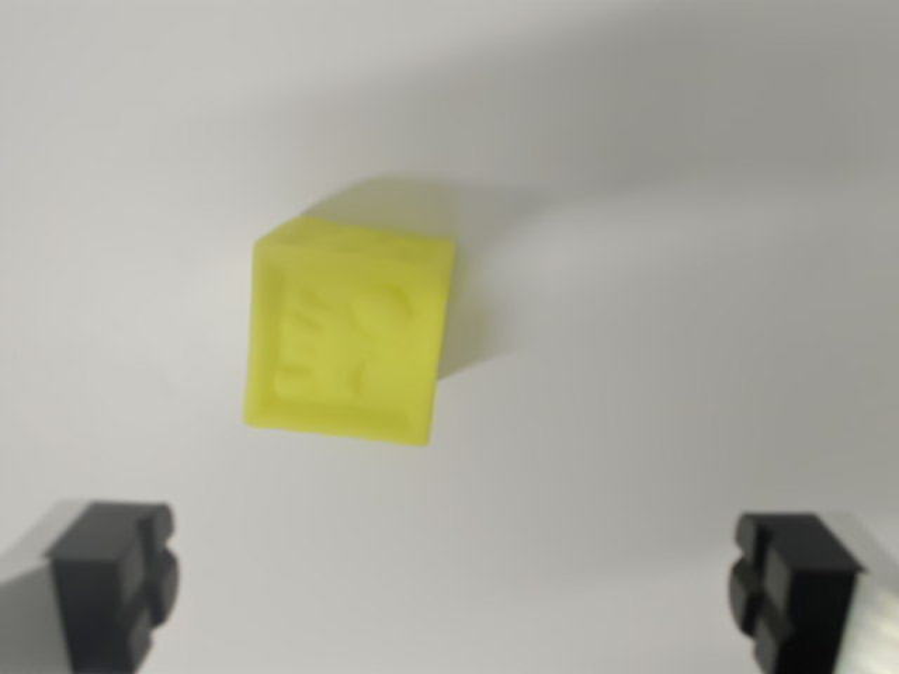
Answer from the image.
<question>Along the viewing direction, how far away is the small yellow cube?
(1) 204 mm
(2) 95 mm
(3) 45 mm</question>
<answer>1</answer>
<question>What width must the gripper clear to close on the small yellow cube?
(1) 98 mm
(2) 56 mm
(3) 31 mm</question>
<answer>2</answer>
